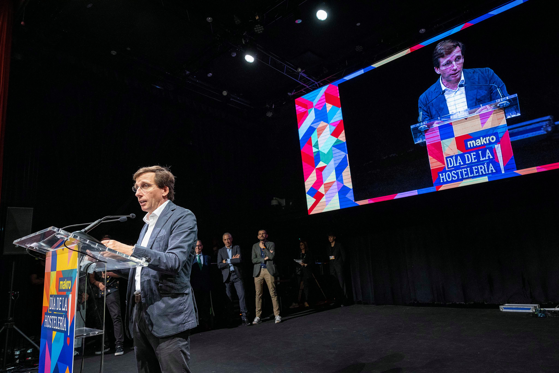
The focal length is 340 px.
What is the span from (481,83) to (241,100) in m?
5.41

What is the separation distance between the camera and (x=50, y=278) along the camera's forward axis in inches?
74.9

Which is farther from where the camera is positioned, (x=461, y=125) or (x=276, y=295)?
(x=276, y=295)

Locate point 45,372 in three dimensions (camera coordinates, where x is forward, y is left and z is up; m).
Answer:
(1.74, 1.18, -0.94)

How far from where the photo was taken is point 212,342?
496cm

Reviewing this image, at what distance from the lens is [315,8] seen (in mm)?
5844

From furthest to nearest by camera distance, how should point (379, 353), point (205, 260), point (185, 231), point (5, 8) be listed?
1. point (205, 260)
2. point (5, 8)
3. point (379, 353)
4. point (185, 231)

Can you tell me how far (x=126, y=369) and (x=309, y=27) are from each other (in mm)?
6056

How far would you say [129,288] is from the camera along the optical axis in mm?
1818

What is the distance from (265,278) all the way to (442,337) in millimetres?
3163

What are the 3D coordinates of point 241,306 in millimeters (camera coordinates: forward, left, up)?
(6309, 703, -2193)

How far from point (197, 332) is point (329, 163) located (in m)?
4.10

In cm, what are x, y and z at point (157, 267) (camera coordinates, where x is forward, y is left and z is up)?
(155, 55, -36)

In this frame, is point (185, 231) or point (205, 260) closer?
point (185, 231)

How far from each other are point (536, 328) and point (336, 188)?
12.5 ft

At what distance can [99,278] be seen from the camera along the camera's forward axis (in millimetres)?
2154

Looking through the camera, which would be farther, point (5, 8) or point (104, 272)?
point (5, 8)

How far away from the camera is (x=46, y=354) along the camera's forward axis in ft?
5.83

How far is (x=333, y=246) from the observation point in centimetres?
788

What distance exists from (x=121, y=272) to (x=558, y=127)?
560 centimetres

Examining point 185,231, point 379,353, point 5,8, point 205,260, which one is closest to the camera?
point 185,231

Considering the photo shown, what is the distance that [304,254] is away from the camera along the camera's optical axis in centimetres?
806

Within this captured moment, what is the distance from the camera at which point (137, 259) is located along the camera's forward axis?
4.80 feet
